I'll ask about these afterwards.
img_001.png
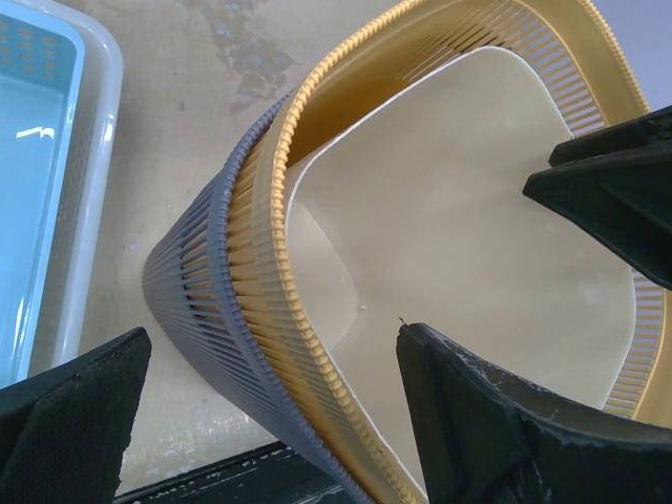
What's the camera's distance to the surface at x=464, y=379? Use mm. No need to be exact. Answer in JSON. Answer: {"result_mm": 100}
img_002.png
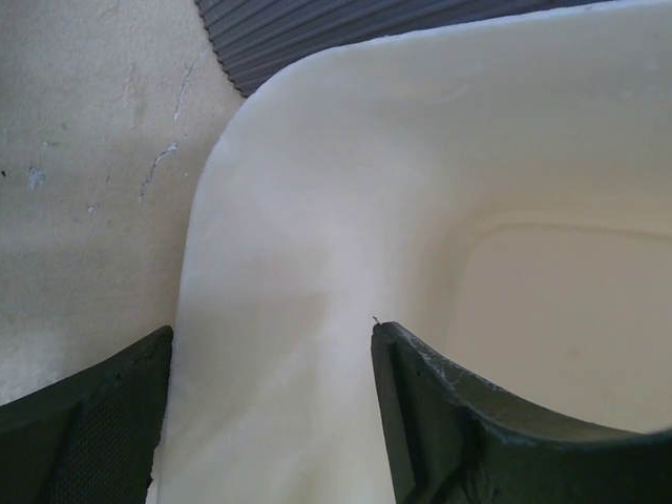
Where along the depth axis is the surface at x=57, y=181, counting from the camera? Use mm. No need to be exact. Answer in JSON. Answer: {"result_mm": 165}
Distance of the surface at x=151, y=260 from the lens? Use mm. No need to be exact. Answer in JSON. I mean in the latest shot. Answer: {"result_mm": 193}
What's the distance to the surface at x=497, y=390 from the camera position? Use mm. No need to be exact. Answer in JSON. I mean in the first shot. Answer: {"result_mm": 92}
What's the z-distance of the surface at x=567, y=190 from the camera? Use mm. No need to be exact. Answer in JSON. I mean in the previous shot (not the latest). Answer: {"result_mm": 227}
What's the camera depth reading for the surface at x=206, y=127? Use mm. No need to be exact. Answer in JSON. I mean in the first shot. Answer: {"result_mm": 479}
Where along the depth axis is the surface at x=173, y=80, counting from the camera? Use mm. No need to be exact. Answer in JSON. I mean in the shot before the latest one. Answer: {"result_mm": 465}
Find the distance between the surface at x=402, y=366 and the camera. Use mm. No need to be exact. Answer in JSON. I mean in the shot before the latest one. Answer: {"result_mm": 146}
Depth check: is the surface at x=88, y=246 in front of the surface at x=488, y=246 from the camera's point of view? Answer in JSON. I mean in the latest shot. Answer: {"result": true}
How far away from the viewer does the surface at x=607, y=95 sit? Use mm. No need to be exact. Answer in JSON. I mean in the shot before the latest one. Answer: {"result_mm": 267}
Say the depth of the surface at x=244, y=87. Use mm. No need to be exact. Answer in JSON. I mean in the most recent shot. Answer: {"result_mm": 210}
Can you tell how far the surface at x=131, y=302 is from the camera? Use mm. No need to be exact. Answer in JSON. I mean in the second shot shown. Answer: {"result_mm": 189}
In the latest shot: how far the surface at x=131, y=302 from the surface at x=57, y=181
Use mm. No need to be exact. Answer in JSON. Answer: {"result_mm": 58}
